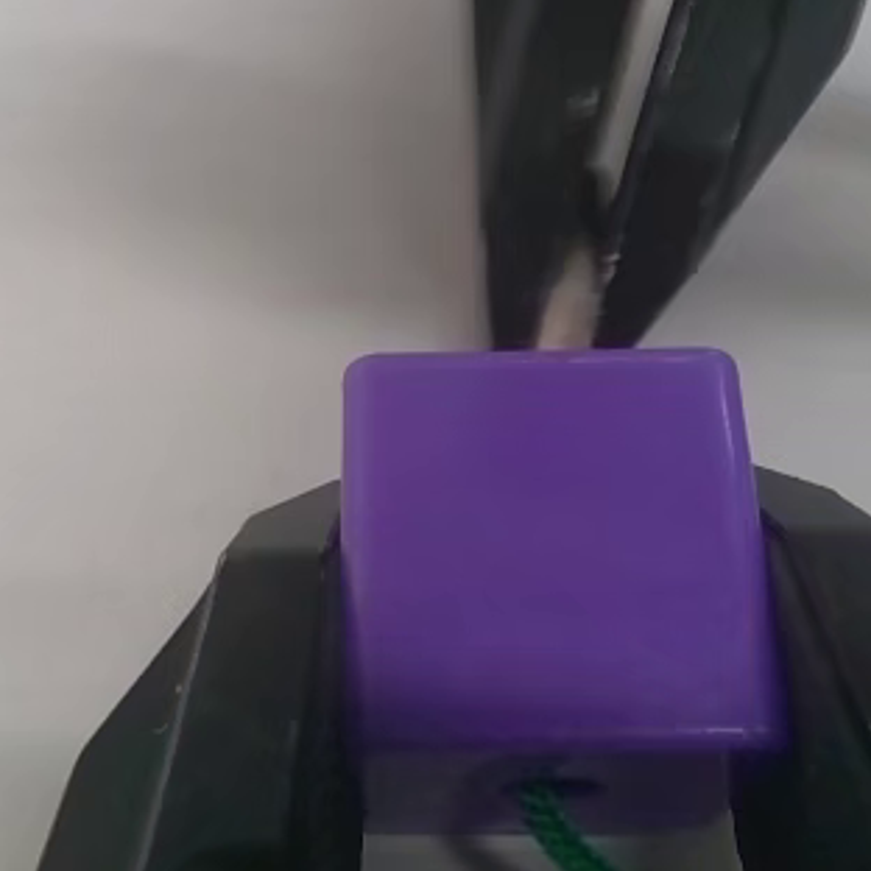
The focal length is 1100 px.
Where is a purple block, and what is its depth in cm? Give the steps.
Pixel: (556, 579)
Edges: (344, 557), (763, 549)
Span in pixels = sqrt((763 - 344)^2 + (557 - 549)^2) = 419 px
Real span ≈ 2.9 cm
Depth = focal length * real span / span in pixels = 1100 * 2.9 / 419 = 7.6 cm
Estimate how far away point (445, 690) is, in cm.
7.1
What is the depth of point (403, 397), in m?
0.082
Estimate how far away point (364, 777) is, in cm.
7.6
